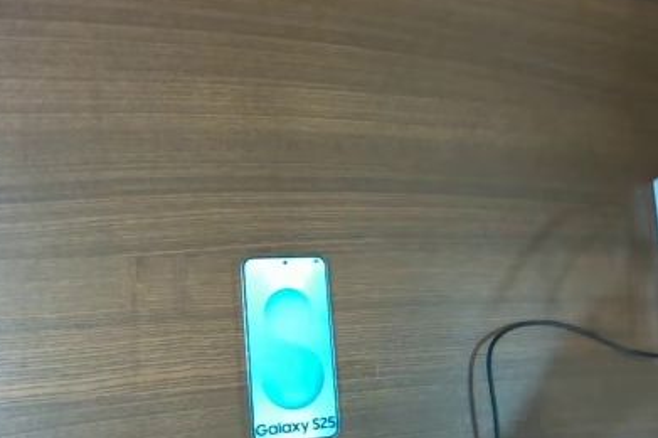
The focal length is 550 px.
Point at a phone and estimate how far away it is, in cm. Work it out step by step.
Location: (286, 282)
Edges: (246, 352), (333, 346)
Size in the image = sqrt((333 - 246)^2 + (352 - 346)^2) = 87 px
Real size: about 7.0 cm
Distance from the camera = focal length * real size / size in the image = 550 * 7.0 / 87 = 44.3 cm
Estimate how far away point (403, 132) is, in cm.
49.5
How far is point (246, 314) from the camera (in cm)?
42.7
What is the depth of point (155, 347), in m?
0.408
